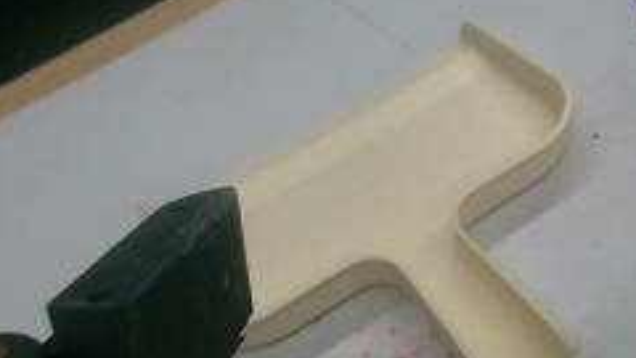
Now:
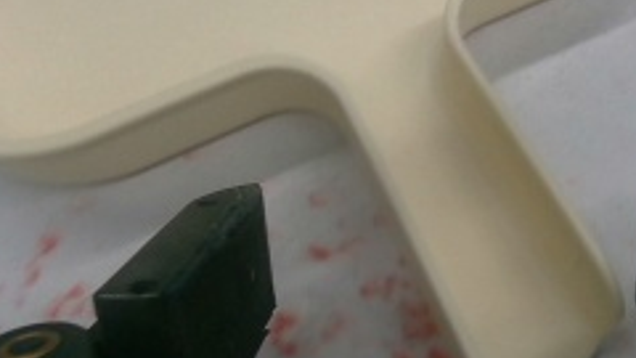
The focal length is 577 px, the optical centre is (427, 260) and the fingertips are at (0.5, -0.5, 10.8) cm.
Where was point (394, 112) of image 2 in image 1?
[433, 273]
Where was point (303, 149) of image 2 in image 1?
[384, 305]
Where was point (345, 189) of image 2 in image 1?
[411, 322]
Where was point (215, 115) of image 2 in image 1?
[333, 293]
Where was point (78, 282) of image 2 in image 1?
out of view
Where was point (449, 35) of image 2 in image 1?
[455, 228]
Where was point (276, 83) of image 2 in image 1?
[365, 269]
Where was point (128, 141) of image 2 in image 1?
[287, 315]
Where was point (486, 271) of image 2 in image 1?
[500, 352]
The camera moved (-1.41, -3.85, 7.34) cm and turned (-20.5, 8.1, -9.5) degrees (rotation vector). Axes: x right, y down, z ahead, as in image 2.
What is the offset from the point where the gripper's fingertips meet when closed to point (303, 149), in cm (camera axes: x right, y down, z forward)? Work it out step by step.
In image 1: (384, 305)
Lens distortion: small
Without the rotation = (384, 305) rotated by (20.5, -8.1, 9.5) degrees = (307, 78)
Shift in y = 78 - 149 = -71 px
Pixels from centre = 78 - 260 = -182 px
Depth = (focal length × move down - pixels from centre × move ahead) / shift = (577 × (-3.85) - (-182) × 7.34) / (-71) = (-2221.45 - (-1335.88)) / (-71) = -885.57 / (-71) = 12.5 cm
Right of the camera = (x - centre x) × depth / focal length = (303 - 427) × 12.5 / 577 = -2.7 cm
Down from the camera = (y - centre y) × depth / focal length = (149 - 260) × 12.5 / 577 = -2.4 cm
From the fingertips = (right, down, depth) - fingertips = (-2.7, -2.4, 12.5) - (0.5, -0.5, 10.8) = (-3.2, -1.9, 1.7) cm
If I closed now, would that point be between the fingertips? no
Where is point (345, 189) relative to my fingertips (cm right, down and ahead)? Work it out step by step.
In image 1: (411, 322)
Lens distortion: small
Without the rotation = (411, 322) rotated by (20.5, -8.1, 9.5) degrees = (334, 101)
Shift in y = 101 - 189 = -88 px
Pixels from centre = 101 - 260 = -159 px
Depth = (focal length × move down - pixels from centre × move ahead) / shift = (577 × (-3.85) - (-159) × 7.34) / (-88) = (-2221.45 - (-1167.06)) / (-88) = -1054.39 / (-88) = 12.0 cm
Right of the camera = (x - centre x) × depth / focal length = (345 - 427) × 12.0 / 577 = -1.7 cm
Down from the camera = (y - centre y) × depth / focal length = (189 - 260) × 12.0 / 577 = -1.5 cm
From the fingertips = (right, down, depth) - fingertips = (-1.7, -1.5, 12.0) - (0.5, -0.5, 10.8) = (-2.2, -1.0, 1.2) cm
If I closed now, would that point be between the fingertips? maybe
